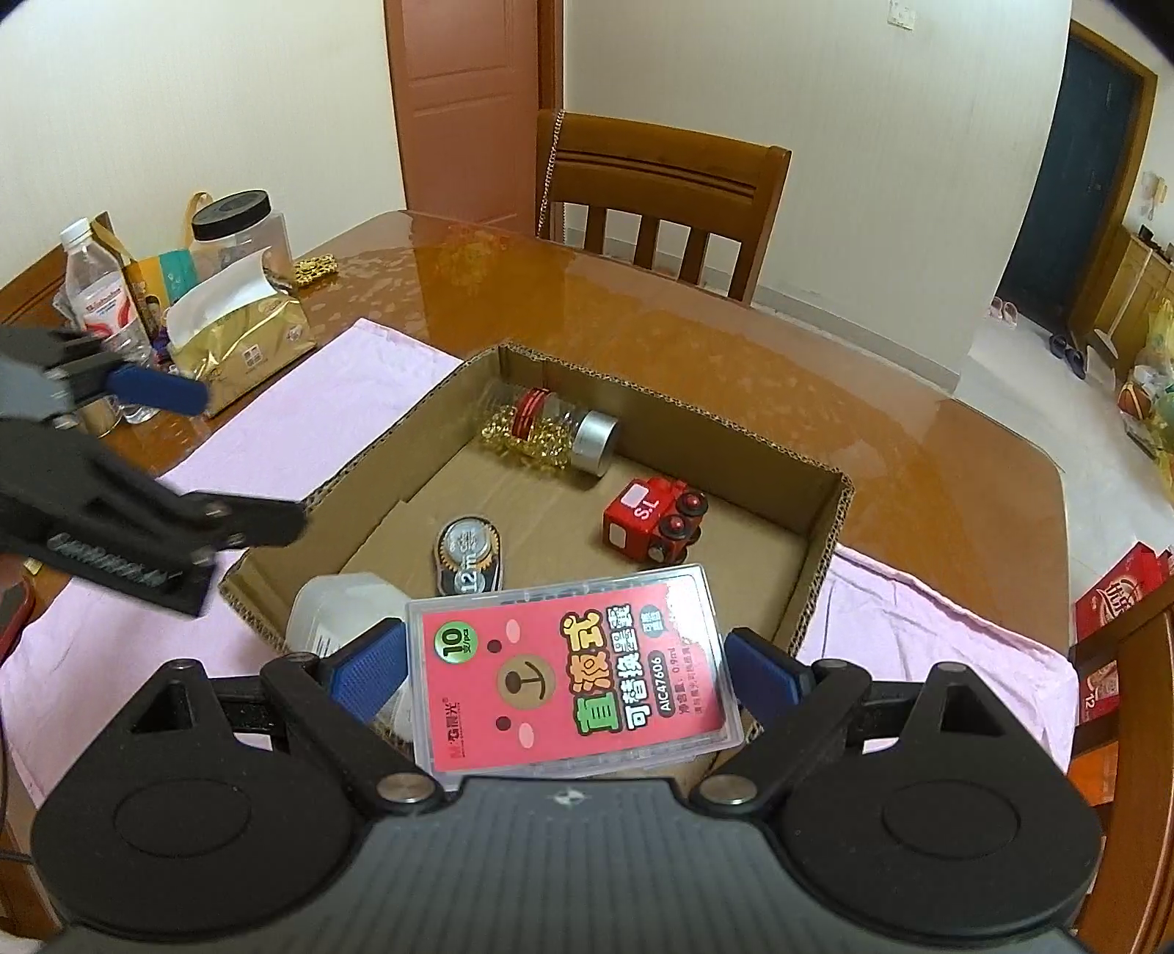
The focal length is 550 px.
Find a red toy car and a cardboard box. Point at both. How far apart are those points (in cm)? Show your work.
Red toy car: at (654, 521), depth ≈ 30.3 cm
Cardboard box: at (772, 525), depth ≈ 33.8 cm
Gap across the image ≈ 8.4 cm
Depth gap = 33.8 - 30.3 = 3.5 cm
Distance = sqrt(gap across the image^2 + depth gap^2) = sqrt(8.4^2 + 3.5^2) = 9.1 cm
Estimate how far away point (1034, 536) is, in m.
0.344
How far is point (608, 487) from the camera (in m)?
0.356
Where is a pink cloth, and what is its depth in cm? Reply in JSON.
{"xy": [878, 617], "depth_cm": 30.2}
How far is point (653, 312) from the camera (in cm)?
51.5
